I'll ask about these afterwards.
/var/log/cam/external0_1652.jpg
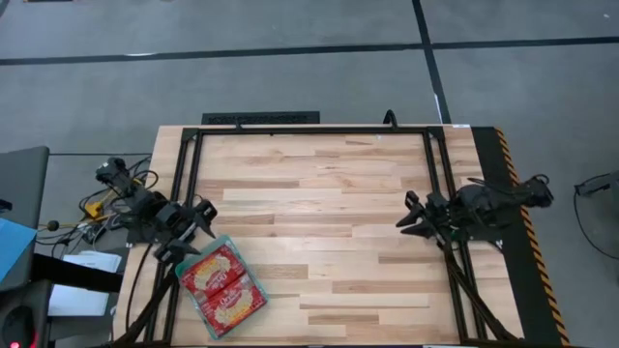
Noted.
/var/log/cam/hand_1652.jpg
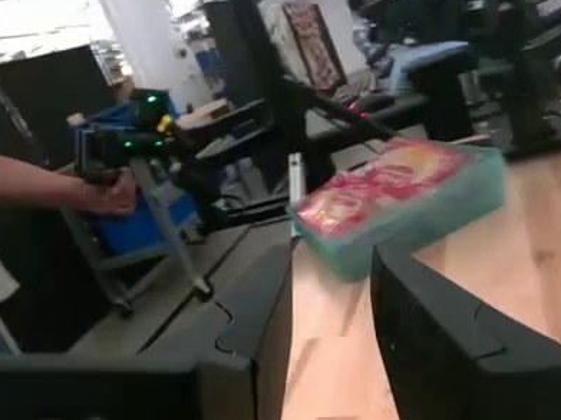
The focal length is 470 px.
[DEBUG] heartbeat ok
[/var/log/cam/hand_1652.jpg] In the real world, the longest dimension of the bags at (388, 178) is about 10.1 inches.
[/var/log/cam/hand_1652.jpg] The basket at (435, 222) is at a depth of 22.2 inches.
